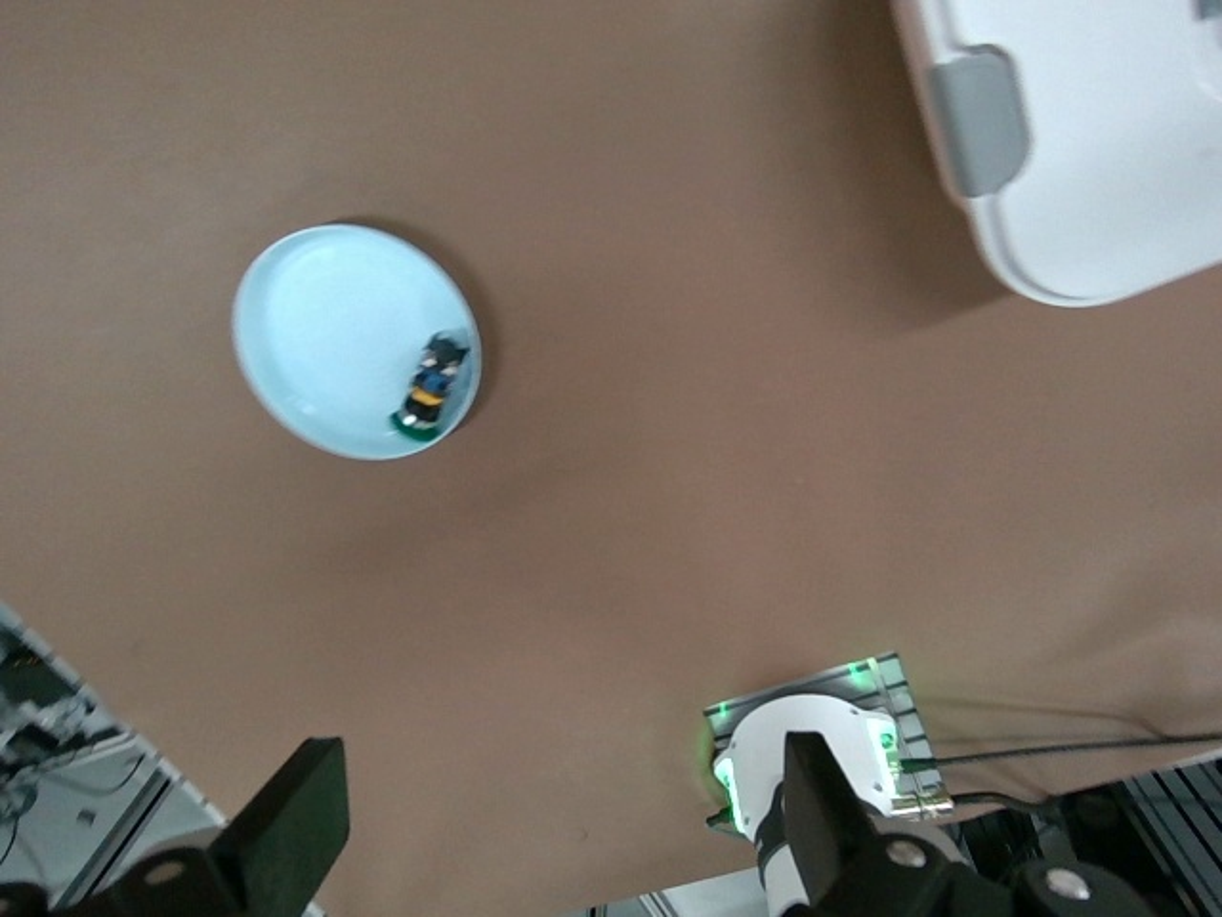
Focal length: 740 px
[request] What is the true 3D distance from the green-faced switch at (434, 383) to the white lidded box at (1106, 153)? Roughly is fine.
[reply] about 17 inches
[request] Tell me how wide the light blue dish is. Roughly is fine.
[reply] about 7 inches
